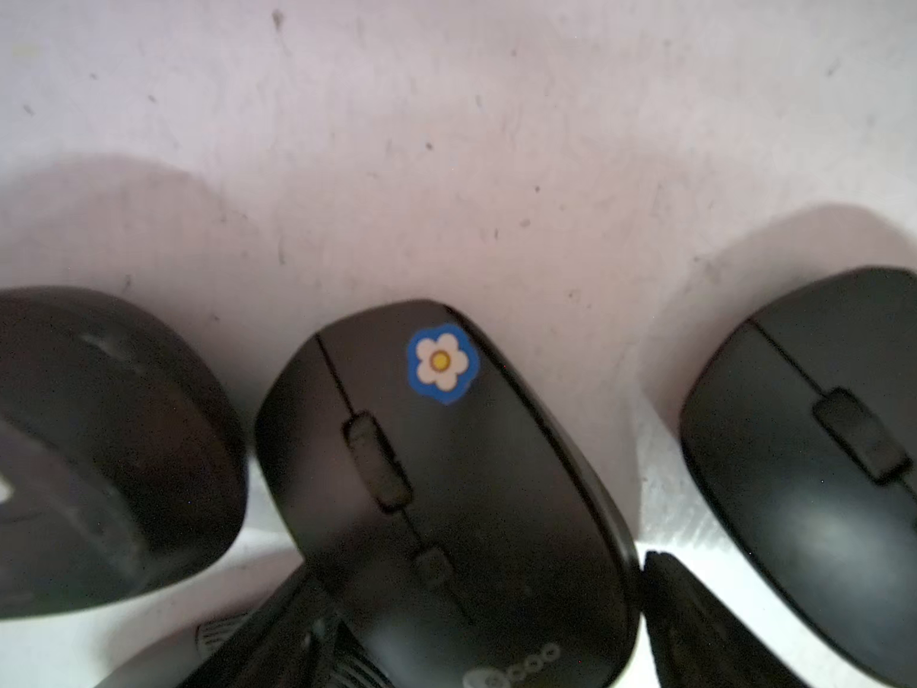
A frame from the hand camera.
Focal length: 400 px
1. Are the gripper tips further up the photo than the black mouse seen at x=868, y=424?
no
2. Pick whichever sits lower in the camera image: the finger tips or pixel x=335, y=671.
pixel x=335, y=671
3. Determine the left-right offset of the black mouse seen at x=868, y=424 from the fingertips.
right by 2.7 inches
